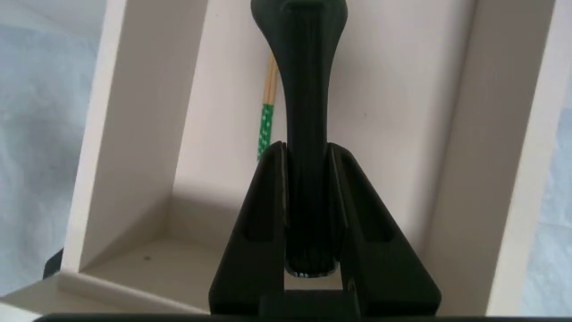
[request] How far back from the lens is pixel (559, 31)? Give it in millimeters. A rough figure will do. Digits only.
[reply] 198
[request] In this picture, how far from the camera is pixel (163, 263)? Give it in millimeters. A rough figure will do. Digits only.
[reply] 306
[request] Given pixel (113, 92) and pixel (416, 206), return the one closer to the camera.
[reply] pixel (113, 92)
